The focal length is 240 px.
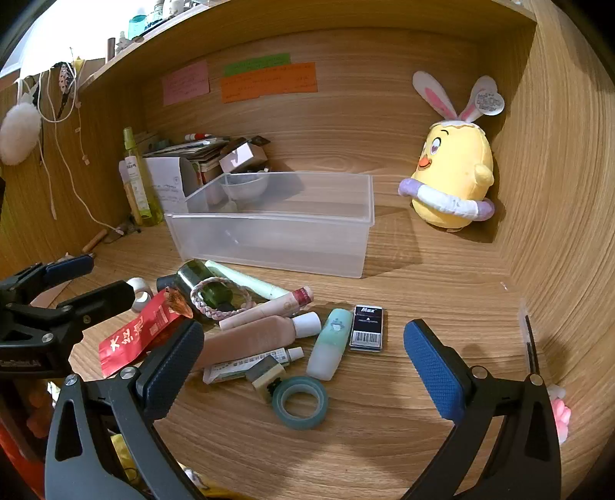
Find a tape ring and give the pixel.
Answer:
[301,402]

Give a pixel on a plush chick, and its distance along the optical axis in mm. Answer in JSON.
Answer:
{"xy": [454, 173], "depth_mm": 264}

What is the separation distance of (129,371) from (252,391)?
0.416ft

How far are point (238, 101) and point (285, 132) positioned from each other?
12.9 centimetres

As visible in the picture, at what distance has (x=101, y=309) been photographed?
9.5 cm

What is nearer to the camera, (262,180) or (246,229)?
(246,229)

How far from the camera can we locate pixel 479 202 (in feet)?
0.836

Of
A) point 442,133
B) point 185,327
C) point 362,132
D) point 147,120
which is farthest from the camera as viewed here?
point 147,120

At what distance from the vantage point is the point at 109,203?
0.423 m

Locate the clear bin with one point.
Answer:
(277,231)

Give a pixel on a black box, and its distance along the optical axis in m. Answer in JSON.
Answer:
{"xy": [367, 328], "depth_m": 0.204}

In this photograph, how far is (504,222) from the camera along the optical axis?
0.862 ft

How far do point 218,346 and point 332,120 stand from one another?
0.425m

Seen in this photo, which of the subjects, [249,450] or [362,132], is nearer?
[249,450]

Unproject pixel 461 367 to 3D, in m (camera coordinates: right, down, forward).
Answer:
(0.058, 0.040, 0.065)

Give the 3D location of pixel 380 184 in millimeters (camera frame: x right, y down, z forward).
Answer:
(159, -147, 455)

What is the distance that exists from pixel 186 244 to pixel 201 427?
0.237 m

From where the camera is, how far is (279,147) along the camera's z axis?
1.515 feet

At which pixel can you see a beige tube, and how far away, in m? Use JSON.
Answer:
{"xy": [254, 337], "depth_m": 0.182}

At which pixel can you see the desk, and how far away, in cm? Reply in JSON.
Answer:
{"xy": [404, 442], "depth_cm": 11.9}

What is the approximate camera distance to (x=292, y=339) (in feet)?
0.635

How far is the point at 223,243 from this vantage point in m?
0.284

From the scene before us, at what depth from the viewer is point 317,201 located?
388 mm
